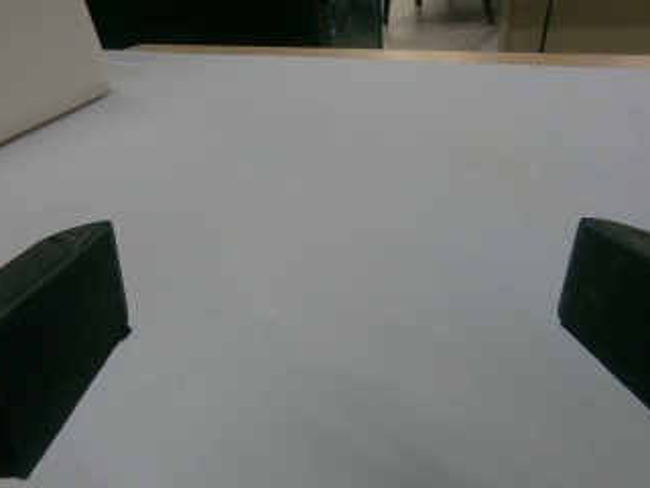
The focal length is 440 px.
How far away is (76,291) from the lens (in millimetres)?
73

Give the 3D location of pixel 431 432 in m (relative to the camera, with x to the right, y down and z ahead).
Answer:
(0.033, 0.059, 0.140)

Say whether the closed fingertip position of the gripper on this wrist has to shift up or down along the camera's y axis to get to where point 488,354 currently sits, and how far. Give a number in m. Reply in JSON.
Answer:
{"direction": "down", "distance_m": 0.033}

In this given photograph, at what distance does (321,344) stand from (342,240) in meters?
0.065

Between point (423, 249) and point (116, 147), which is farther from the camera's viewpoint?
point (116, 147)

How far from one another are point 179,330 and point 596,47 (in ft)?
4.975

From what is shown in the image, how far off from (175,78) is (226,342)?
1.356 ft

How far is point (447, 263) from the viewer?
19.9 cm

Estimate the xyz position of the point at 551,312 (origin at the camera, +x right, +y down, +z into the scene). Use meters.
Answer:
(0.086, 0.026, 0.171)

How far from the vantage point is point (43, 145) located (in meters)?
0.382

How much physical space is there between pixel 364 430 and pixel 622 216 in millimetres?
158

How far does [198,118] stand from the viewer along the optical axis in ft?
1.259

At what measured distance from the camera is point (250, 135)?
340mm

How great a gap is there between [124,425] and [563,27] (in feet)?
5.100

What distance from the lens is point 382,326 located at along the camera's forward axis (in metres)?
0.176

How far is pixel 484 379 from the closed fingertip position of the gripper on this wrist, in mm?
74

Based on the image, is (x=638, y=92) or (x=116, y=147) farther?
(x=116, y=147)

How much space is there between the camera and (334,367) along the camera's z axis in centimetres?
16.4

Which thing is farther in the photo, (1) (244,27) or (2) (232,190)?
(1) (244,27)

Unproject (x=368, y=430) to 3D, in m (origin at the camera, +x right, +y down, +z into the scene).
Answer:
(0.014, 0.060, 0.143)

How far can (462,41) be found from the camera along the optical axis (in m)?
2.674

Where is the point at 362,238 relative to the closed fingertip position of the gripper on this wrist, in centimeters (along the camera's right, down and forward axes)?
(1.4, -0.9, 10.8)

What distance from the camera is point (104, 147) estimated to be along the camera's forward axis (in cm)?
36.2

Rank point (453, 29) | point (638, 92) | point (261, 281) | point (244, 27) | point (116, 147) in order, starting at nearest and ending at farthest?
point (261, 281)
point (638, 92)
point (116, 147)
point (244, 27)
point (453, 29)

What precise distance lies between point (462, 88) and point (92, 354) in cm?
35.1

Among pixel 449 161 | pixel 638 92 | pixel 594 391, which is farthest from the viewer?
pixel 638 92

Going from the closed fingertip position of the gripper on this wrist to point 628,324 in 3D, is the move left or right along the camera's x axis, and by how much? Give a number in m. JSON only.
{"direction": "right", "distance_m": 0.048}
